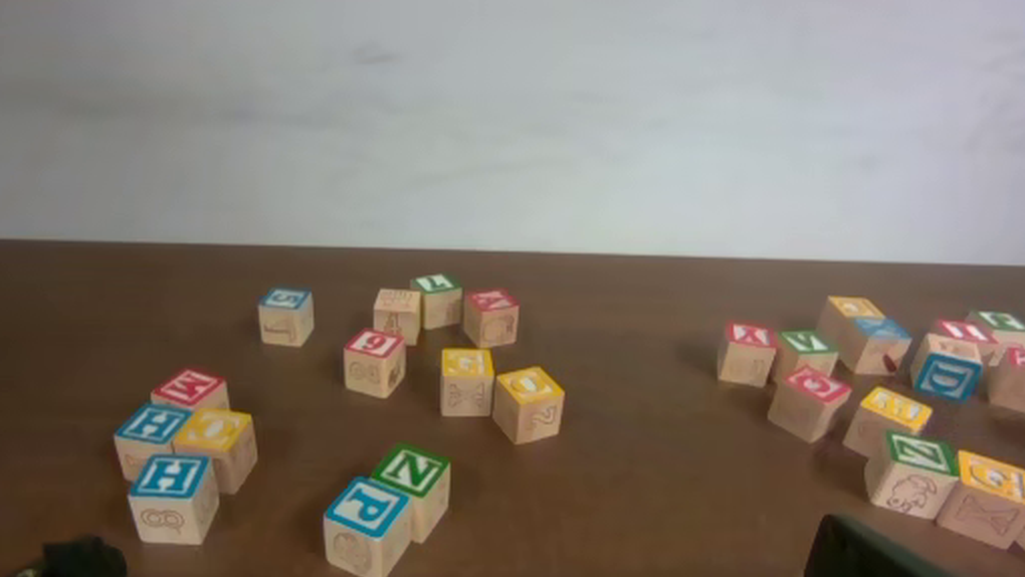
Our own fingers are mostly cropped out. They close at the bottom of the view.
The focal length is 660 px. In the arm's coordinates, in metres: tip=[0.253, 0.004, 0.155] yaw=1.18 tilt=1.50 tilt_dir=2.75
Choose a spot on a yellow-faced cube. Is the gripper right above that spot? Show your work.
Yellow-faced cube: pixel (531, 395)
Going straight down, the gripper lands: below the image
Gap right in the image ≈ 0.055 m
Gap up in the image ≈ 0.243 m
Image right, in the arm's axes = (cos(yaw), sin(yaw)) = (cos(1.18), sin(1.18)) = (0.381, 0.925)
Image up, in the arm's axes = (-sin(yaw), cos(yaw)) = (-0.925, 0.381)
Move = gap right · image right + gap up · image up = 0.055 · (0.381, 0.925) + 0.243 · (-0.925, 0.381) = (-0.204, 0.143) m
Goal = tip + move = (0.253, 0.004) + (-0.204, 0.143) = (0.049, 0.147) m
Distance to move = √((-0.204)² + 0.143²) = 0.249 m
Lined up (within 0.02 m)? 0.249 ≥ 0.02, so no
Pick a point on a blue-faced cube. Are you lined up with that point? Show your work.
Blue-faced cube: pixel (173, 497)
Going straight down, the gripper lands: below the image
Gap right in the image ≈ -0.117 m
Gap up in the image ≈ 0.152 m
Image right, in the arm's axes = (cos(yaw), sin(yaw)) = (cos(1.18), sin(1.18)) = (0.381, 0.925)
Image up, in the arm's axes = (-sin(yaw), cos(yaw)) = (-0.925, 0.381)
Move = gap right · image right + gap up · image up = -0.117 · (0.381, 0.925) + 0.152 · (-0.925, 0.381) = (-0.185, -0.050) m
Goal = tip + move = (0.253, 0.004) + (-0.185, -0.050) = (0.068, -0.046) m
Distance to move = √((-0.185)² + (-0.050)²) = 0.192 m
Lined up (within 0.02 m)? 0.192 ≥ 0.02, so no
